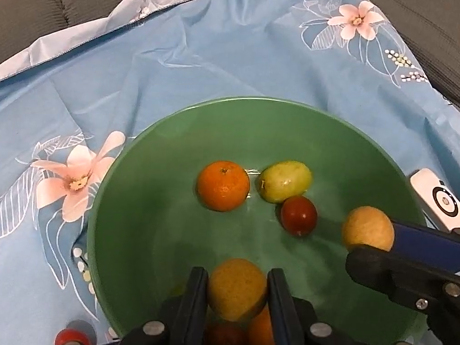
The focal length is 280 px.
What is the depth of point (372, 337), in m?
0.140
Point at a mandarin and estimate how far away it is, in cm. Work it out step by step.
Pixel: (223, 185)
Opposite edges: (200, 199), (246, 172)
Size in pixels = sqrt((246 - 200)**2 + (199 - 172)**2) = 53 px
True size ~ 4.3 cm
Depth = focal length * true size / size in pixels = 280 * 4.3 / 53 = 22.7 cm
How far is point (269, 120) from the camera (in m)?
0.217
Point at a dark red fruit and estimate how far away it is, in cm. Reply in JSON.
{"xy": [225, 339], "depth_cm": 15.4}
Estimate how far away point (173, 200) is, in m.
0.220
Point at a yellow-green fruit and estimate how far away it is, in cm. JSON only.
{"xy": [284, 181], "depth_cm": 22.1}
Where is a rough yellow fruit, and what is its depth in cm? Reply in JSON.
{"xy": [237, 289], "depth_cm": 10.4}
